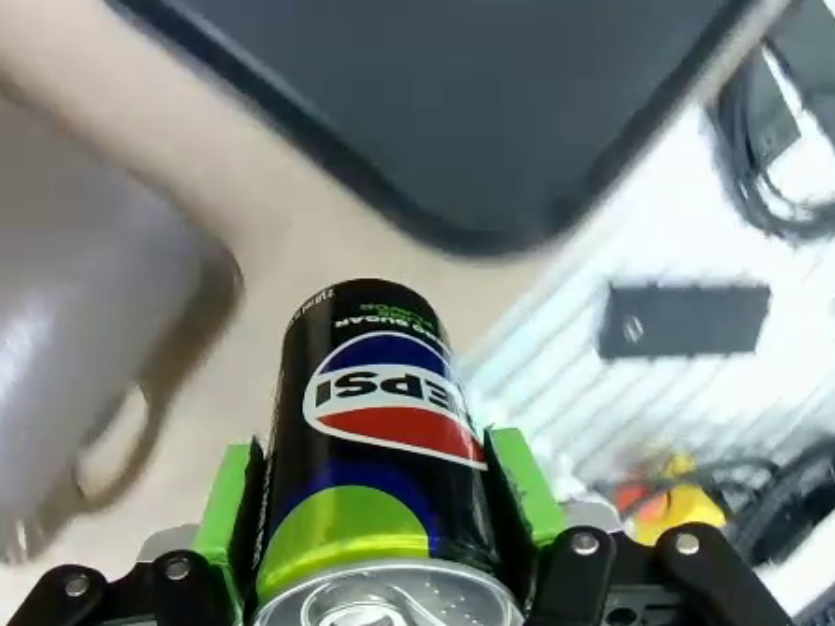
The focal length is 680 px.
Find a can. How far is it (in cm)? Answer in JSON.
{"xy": [380, 595], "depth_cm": 10.3}
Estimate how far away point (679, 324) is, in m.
0.487
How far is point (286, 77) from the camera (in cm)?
28.1
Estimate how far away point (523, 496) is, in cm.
11.7
